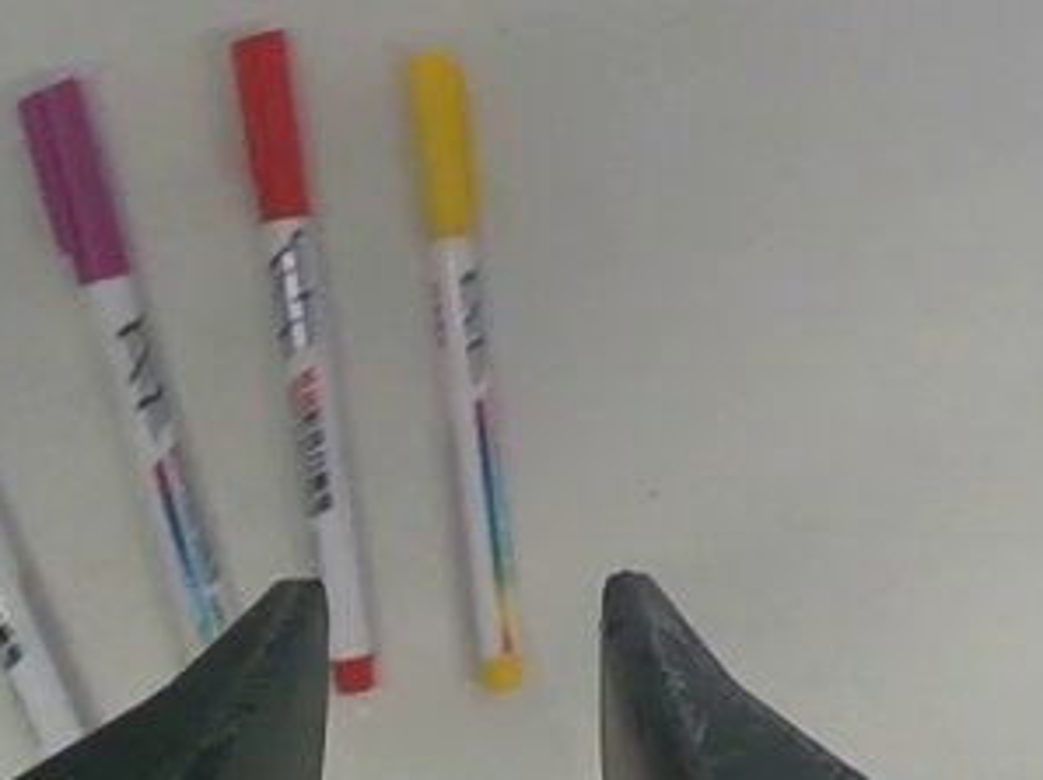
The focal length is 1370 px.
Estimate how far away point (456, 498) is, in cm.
30.3
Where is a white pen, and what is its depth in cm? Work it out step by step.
Position in the image: (260, 57)
Edge pixels: (255, 33), (361, 689)
Size in the image = sqrt((361 - 255)^2 + (689 - 33)^2) = 665 px
Real size ≈ 14.0 cm
Depth = focal length * real size / size in the image = 1370 * 14.0 / 665 = 28.8 cm
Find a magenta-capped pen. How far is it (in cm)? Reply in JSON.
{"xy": [57, 120], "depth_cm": 26.7}
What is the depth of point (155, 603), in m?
0.275
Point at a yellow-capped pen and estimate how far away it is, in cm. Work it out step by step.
Position in the image: (439, 85)
Edge pixels: (433, 55), (504, 688)
Size in the image = sqrt((504 - 433)^2 + (688 - 55)^2) = 637 px
Real size ≈ 14.0 cm
Depth = focal length * real size / size in the image = 1370 * 14.0 / 637 = 30.1 cm
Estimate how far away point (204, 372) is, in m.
0.283
